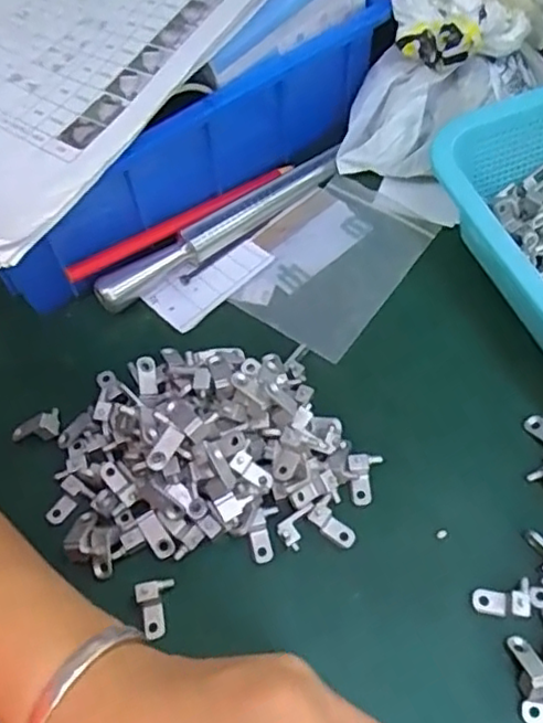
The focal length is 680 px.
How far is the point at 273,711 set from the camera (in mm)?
196

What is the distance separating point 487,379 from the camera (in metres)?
0.37

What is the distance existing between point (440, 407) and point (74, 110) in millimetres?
252

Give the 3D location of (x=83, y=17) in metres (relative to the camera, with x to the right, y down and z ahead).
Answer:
(-0.114, -0.208, 0.403)

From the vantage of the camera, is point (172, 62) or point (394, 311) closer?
point (172, 62)

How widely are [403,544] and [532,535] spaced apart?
0.194 feet

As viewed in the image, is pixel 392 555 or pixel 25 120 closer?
pixel 392 555

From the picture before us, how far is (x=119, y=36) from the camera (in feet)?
1.25

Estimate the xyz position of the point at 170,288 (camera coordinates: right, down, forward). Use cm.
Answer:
(-6.1, -4.4, 41.1)

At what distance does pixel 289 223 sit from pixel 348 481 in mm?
178

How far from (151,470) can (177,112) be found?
0.630 feet

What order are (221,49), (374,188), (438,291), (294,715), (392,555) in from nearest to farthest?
(294,715) < (392,555) < (221,49) < (438,291) < (374,188)

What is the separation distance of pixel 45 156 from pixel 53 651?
9.34 inches

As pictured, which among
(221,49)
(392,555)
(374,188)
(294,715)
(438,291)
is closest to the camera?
(294,715)

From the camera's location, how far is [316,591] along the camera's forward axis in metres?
0.32

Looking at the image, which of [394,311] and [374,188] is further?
[374,188]

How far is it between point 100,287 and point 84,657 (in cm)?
21.9

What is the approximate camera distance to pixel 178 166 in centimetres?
39.1

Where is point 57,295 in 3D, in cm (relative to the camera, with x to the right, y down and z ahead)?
(-13.1, -4.1, 41.5)

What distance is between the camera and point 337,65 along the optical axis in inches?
16.41

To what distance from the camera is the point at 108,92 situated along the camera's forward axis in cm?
36.2

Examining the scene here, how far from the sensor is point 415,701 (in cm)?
29.6

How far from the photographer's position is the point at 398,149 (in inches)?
16.45
